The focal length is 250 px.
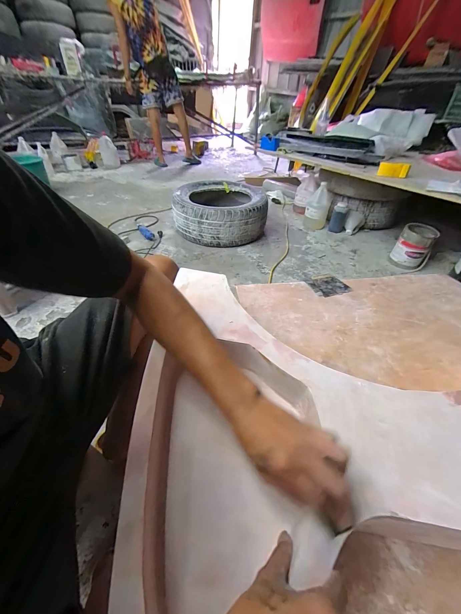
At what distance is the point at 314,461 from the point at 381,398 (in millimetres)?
177

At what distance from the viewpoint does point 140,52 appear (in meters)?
1.82

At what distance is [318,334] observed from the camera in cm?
63.3

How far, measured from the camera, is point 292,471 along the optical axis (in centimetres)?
24.3

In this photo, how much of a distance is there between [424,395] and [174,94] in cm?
276.2

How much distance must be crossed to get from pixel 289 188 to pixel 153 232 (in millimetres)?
1273

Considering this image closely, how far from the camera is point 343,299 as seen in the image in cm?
75.0

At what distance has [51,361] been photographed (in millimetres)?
421

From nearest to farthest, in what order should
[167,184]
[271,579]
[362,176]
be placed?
[271,579] < [362,176] < [167,184]

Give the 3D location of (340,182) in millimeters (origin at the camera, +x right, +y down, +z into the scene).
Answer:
(725, -825, 1626)

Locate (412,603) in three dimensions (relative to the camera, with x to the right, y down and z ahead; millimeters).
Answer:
(226, 367, 304)

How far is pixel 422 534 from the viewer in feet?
1.14

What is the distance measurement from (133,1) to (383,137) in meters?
1.89

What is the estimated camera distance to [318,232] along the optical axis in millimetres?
1739

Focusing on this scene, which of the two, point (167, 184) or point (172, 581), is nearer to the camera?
point (172, 581)

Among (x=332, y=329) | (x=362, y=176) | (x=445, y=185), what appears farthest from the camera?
(x=362, y=176)

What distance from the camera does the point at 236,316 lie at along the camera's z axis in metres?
0.47

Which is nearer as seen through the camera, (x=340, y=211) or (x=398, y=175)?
(x=398, y=175)

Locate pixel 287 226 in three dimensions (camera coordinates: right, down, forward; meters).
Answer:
(0.412, -0.583, 1.778)

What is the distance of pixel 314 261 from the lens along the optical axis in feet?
4.65

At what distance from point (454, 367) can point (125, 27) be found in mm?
2804

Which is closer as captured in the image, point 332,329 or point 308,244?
point 332,329

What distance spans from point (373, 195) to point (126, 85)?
7.299 ft
